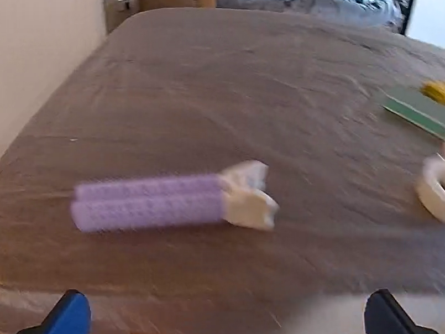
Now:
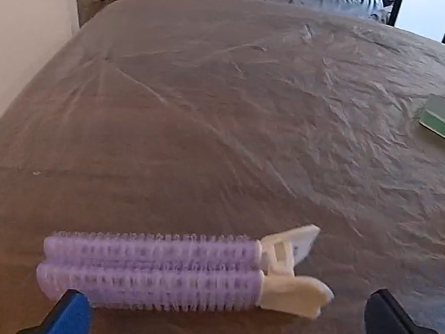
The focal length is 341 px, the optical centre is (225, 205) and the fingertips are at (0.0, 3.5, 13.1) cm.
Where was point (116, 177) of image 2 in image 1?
[131, 141]
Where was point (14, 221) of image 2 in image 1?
[55, 171]
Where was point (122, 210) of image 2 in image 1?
[133, 162]
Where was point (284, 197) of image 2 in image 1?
[252, 154]
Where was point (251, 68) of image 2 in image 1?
[243, 67]
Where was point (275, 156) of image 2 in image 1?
[249, 128]
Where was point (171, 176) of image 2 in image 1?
[170, 141]
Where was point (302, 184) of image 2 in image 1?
[267, 147]
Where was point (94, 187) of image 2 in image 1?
[114, 148]
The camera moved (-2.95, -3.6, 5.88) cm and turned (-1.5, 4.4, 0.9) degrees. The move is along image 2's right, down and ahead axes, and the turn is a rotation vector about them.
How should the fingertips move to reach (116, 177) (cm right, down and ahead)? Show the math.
Same point in image 1: (131, 141)
Lens distortion: small
Corrected for the turn = (131, 141) rotated by (1.5, -4.4, -0.9) degrees = (100, 132)
Disparity in y = 132 - 177 = -45 px
Pixels from centre = 132 - 205 = -73 px
Depth = (focal length * move down - pixels from centre * move ahead) / disparity = (341 * (-3.6) - (-73) * 5.88) / (-45) = (-1227.6 - (-429.24)) / (-45) = -798.36 / (-45) = 17.7 cm
Right of the camera ≈ -5.9 cm
Down from the camera ≈ -1.5 cm
Offset = (right, down, depth) - fingertips = (-5.9, -1.5, 17.7) - (0.0, 3.5, 13.1) = (-5.9, -5.0, 4.6) cm
Would the fingertips close on that exact spot? no
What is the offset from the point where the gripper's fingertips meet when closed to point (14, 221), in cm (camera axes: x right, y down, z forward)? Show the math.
Same point in image 1: (55, 171)
Lens distortion: too large to triangulate
Depth ≈ 14.5 cm
Right of the camera ≈ -10.4 cm
Down from the camera ≈ 0.8 cm
Offset = (right, down, depth) - fingertips = (-10.4, 0.8, 14.5) - (0.0, 3.5, 13.1) = (-10.4, -2.7, 1.4) cm
Would the fingertips close on that exact spot? no
